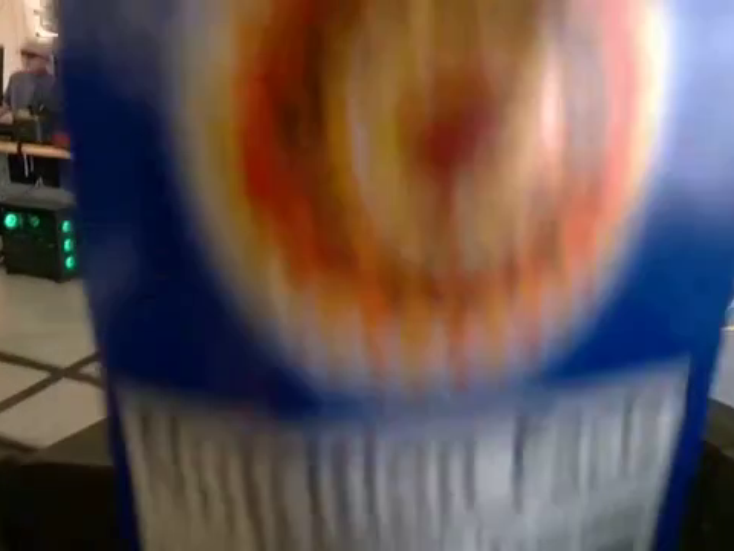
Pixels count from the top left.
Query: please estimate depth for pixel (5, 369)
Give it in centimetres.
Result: 217.1 cm
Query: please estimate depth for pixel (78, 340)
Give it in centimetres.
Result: 248.4 cm
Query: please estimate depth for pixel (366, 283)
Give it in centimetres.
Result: 5.0 cm
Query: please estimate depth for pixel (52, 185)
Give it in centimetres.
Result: 341.3 cm
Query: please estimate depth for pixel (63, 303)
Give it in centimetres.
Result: 292.1 cm
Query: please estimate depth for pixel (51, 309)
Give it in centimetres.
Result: 283.3 cm
